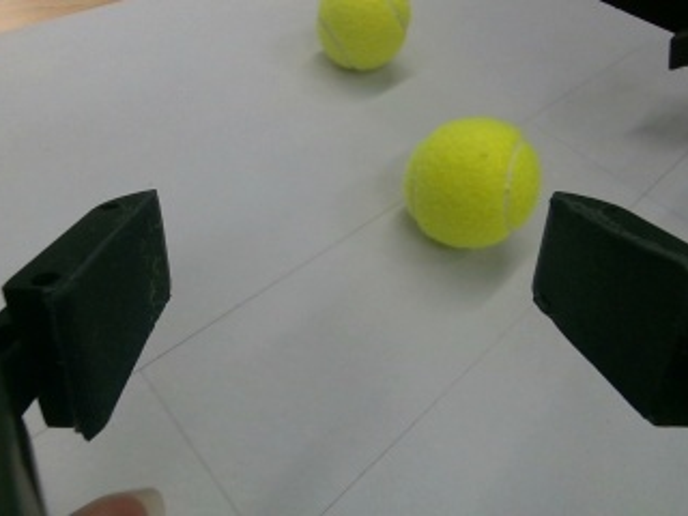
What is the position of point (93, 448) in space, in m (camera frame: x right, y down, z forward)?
(-0.096, 0.073, 0.173)

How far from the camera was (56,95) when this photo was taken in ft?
0.970

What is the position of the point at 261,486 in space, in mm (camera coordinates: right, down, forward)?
(-31, 87, 175)

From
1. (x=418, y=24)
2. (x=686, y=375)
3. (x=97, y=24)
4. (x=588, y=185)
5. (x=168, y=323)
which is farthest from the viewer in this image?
(x=418, y=24)

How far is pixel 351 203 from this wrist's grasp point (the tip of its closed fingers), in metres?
0.165

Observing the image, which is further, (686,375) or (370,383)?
(370,383)

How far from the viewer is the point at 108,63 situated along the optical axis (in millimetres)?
323

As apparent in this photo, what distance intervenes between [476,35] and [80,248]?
1.391ft

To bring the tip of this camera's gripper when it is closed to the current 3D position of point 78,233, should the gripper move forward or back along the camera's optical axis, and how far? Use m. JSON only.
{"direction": "back", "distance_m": 0.029}

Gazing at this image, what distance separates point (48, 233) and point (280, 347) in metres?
0.134

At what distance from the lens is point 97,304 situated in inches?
2.87

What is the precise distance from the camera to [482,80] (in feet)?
1.217

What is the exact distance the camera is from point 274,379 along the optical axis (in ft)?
0.658

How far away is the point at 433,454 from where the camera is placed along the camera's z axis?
0.192 m

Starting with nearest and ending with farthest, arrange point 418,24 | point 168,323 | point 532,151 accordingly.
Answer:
point 168,323 → point 532,151 → point 418,24

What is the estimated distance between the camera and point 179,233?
0.240m

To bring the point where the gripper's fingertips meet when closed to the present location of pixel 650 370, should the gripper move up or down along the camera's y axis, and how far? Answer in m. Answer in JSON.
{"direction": "down", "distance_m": 0.023}

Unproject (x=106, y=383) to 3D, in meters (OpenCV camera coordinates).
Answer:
(-0.040, 0.021, 0.076)

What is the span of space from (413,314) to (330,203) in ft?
0.268

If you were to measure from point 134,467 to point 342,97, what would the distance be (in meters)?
0.263

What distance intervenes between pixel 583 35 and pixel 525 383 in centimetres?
37.4

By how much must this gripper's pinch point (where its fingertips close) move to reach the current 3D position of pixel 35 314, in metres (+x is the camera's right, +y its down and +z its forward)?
(-0.044, 0.013, -0.043)

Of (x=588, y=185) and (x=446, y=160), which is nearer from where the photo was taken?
(x=446, y=160)

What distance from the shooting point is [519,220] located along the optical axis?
22.8 centimetres

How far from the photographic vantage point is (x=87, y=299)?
2.74 inches

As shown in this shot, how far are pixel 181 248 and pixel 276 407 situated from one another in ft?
0.315
